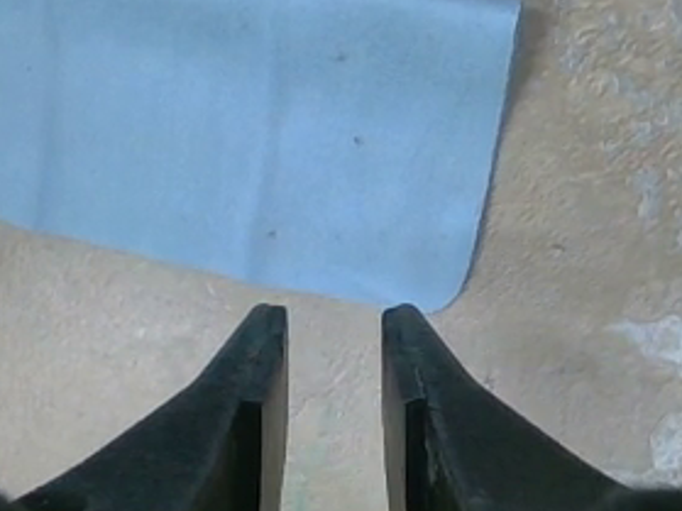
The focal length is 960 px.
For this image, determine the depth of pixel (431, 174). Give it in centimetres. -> 18.3 centimetres
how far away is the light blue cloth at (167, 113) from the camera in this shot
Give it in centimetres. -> 19.1 centimetres
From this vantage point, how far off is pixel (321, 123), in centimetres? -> 18.5 centimetres
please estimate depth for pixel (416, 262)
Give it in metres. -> 0.189 metres
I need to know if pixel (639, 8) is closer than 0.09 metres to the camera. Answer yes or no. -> No
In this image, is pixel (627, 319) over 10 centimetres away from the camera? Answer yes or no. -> Yes
